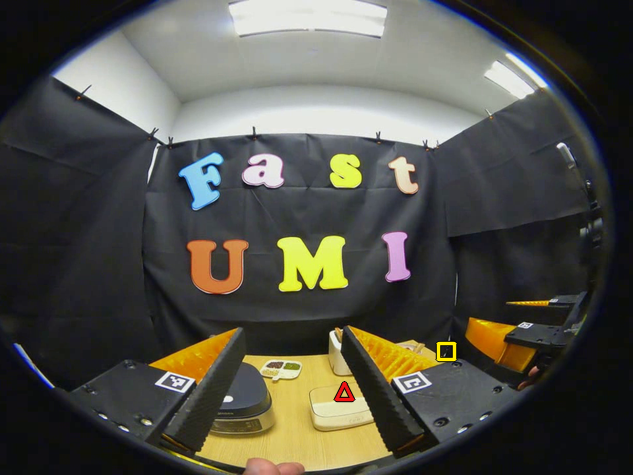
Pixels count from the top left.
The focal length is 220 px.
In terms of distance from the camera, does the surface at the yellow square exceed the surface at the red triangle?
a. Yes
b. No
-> a.
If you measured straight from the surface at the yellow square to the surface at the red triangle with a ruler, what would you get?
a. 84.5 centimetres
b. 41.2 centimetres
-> a.
